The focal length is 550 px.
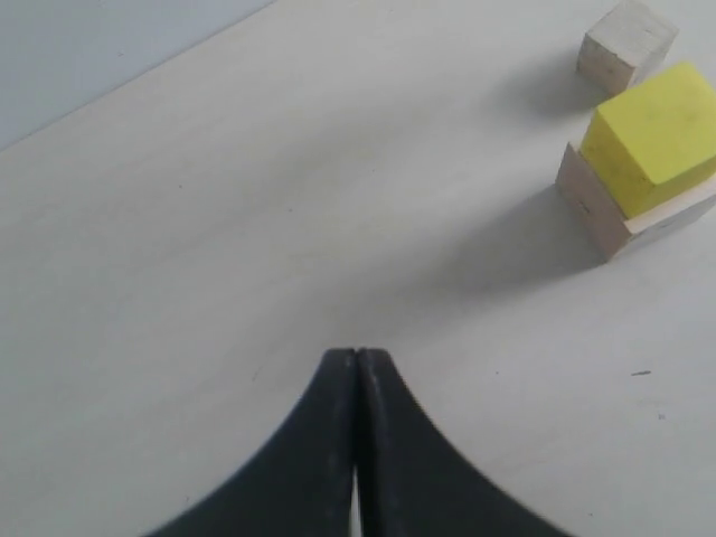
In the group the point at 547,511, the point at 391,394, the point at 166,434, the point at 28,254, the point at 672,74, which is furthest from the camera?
the point at 28,254

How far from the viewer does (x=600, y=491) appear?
397mm

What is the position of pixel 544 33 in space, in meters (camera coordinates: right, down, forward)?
(0.172, -0.193, 0.507)

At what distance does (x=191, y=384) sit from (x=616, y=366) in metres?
0.35

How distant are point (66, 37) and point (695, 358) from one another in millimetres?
599

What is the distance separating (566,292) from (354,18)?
0.34 metres

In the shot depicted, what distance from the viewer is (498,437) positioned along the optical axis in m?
0.42

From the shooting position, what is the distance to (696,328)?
1.353ft

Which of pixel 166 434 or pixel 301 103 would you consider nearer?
pixel 166 434

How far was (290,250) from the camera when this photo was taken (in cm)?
50.6

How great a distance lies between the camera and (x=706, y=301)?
0.42 m

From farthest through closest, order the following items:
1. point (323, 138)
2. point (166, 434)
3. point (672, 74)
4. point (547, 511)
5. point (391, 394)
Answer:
point (323, 138), point (166, 434), point (547, 511), point (672, 74), point (391, 394)

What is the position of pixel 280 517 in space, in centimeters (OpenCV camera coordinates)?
(-0.8, 3.0, 6.0)

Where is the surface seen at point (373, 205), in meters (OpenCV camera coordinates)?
(0.016, -0.035, 0.499)

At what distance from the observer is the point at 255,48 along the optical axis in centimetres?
57.9

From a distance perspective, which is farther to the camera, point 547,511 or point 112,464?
point 112,464

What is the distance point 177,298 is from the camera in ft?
1.70

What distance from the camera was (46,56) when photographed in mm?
528

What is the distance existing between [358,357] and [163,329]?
1.452ft

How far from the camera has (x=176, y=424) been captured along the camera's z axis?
484 millimetres

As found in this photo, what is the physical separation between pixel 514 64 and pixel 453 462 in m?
0.49

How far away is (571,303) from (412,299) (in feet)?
0.41
